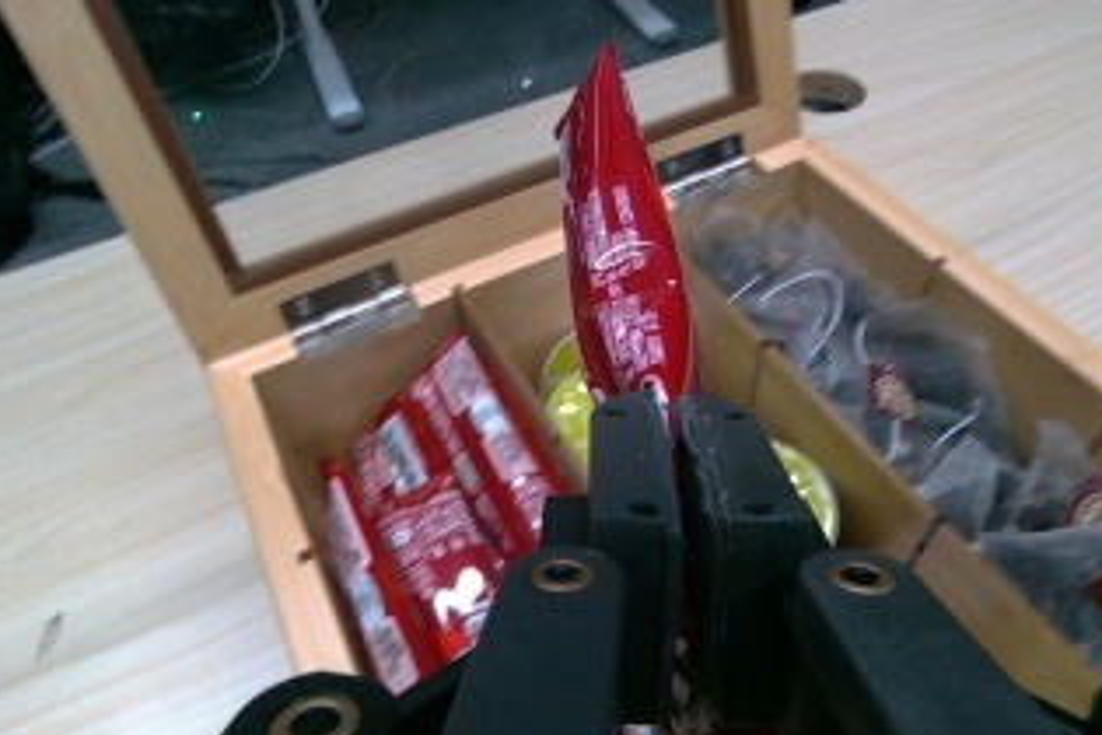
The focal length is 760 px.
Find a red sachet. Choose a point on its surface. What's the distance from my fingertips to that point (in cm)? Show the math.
Where the fingertips would meet: at (666, 470), depth ≈ 11.4 cm
Red sachet: at (631, 299), depth ≈ 13.2 cm
Forward = object depth − fingertip depth = 13.2 − 11.4 = 1.8 cm
Right of the fingertips ≈ -0.4 cm
Down from the fingertips ≈ -2.8 cm
Straight-line distance = √(forward² + right² + down²) = √(1.8² + (-0.4)² + (-2.8)²) = 3.4 cm
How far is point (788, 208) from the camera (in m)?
0.285
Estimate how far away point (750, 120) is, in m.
0.281
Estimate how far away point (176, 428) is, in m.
0.309
